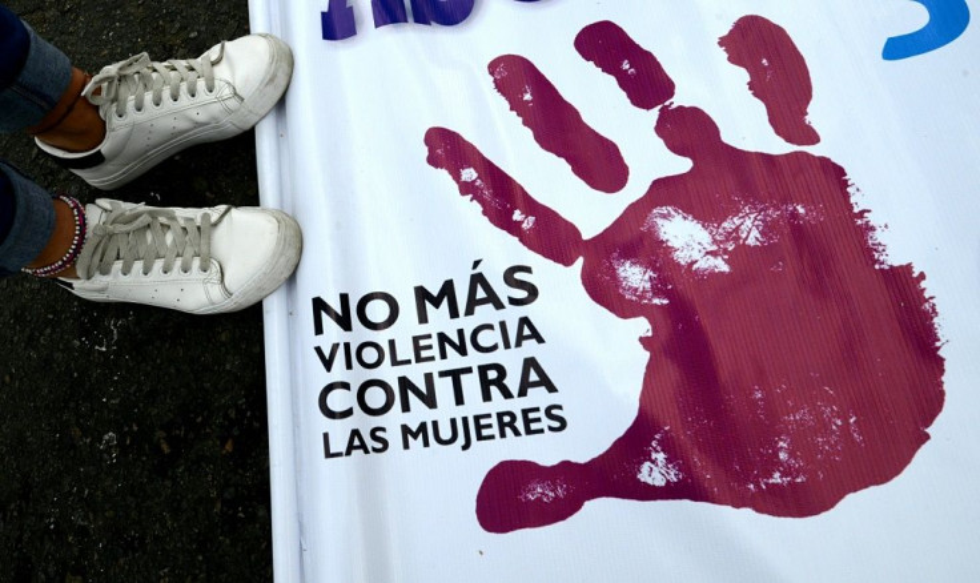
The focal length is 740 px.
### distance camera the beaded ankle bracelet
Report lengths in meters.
0.690

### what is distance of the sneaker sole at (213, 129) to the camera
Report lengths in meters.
0.780

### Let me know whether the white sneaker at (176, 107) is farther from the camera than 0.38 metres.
Yes

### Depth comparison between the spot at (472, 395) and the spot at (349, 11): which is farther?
spot at (349, 11)

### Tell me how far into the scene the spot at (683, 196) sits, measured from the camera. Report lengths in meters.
0.695

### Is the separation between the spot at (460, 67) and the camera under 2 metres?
Yes

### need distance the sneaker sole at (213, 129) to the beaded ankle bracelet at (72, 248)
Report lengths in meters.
0.186

